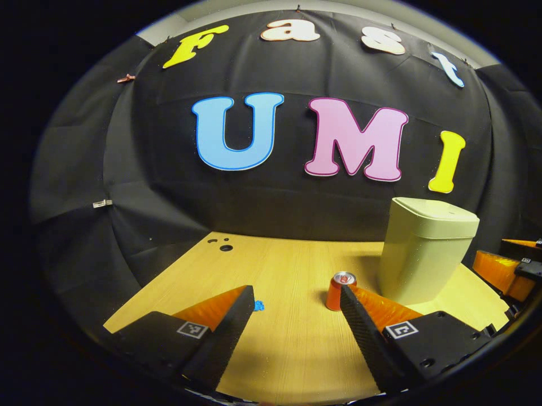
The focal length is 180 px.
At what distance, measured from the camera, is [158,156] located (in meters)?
0.66

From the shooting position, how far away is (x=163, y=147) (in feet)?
2.10

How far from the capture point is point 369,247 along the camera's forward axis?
0.66 m

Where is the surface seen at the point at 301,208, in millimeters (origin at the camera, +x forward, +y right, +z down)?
(660, 113, 25)

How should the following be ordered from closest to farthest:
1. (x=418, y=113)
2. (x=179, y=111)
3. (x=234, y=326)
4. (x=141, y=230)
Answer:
1. (x=234, y=326)
2. (x=418, y=113)
3. (x=179, y=111)
4. (x=141, y=230)

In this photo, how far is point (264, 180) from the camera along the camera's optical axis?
0.64m

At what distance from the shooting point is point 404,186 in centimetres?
53.2

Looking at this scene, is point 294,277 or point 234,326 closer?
point 234,326

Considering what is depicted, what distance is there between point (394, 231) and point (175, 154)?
2.678ft

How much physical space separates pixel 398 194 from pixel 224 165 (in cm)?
65.5

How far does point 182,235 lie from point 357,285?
2.492ft

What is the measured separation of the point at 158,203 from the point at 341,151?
31.09 inches

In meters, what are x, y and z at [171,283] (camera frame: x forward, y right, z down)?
(0.440, -0.312, 0.271)

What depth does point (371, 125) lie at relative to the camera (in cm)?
48.8

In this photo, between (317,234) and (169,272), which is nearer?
(169,272)

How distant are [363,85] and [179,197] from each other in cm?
87.7

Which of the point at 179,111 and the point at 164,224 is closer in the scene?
the point at 179,111

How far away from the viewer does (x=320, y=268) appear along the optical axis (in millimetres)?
541

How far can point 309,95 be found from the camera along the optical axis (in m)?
0.50

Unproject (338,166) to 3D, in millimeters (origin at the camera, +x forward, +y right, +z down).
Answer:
(571, 226, -143)

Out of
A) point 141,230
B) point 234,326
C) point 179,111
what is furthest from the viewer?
point 141,230

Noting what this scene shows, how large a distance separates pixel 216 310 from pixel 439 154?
82.3cm

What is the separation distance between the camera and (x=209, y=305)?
0.11 m
